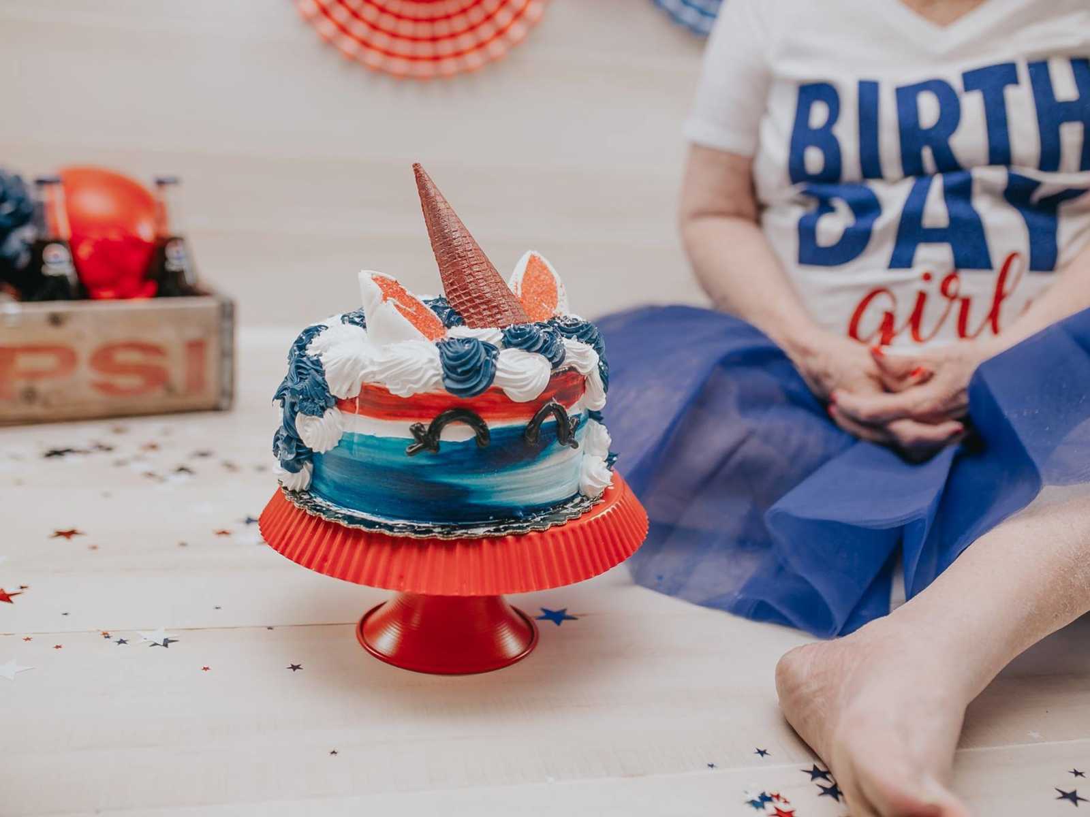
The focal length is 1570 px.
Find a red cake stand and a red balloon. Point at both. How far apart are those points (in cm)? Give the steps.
Red cake stand: at (456, 579), depth: about 105.4 cm
Red balloon: at (110, 231), depth: about 162.9 cm
Difference across the image: about 49.2 cm
Depth difference = 162.9 - 105.4 = 57.5 cm
Distance = sqrt(difference across the image^2 + depth difference^2) = sqrt(49.2^2 + 57.5^2) = 75.7 cm
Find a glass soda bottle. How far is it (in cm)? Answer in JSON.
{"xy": [50, 248], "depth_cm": 158.8}
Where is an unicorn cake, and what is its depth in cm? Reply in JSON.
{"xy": [449, 400], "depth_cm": 104.2}
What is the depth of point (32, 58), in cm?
186.9
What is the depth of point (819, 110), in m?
1.439
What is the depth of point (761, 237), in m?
1.511
